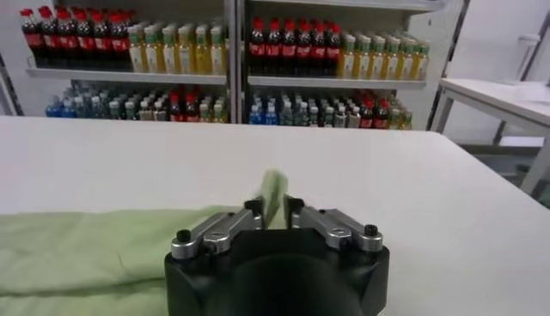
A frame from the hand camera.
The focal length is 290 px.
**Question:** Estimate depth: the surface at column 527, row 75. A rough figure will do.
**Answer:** About 205 cm

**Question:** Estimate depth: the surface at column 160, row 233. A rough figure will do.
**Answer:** About 31 cm

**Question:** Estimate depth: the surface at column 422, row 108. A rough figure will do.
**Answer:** About 157 cm

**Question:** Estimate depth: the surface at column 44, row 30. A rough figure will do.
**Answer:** About 123 cm

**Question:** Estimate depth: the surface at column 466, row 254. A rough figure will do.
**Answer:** About 31 cm

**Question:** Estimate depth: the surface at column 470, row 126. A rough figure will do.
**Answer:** About 229 cm

